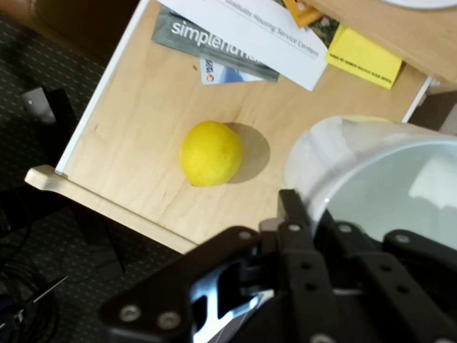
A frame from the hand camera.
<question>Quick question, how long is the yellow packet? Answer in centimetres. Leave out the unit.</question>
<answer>8.9</answer>
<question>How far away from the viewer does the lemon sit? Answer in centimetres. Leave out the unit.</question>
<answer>36.6</answer>
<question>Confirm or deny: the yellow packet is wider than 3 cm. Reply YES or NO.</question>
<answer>YES.</answer>
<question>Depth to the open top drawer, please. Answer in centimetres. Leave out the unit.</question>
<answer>41.6</answer>
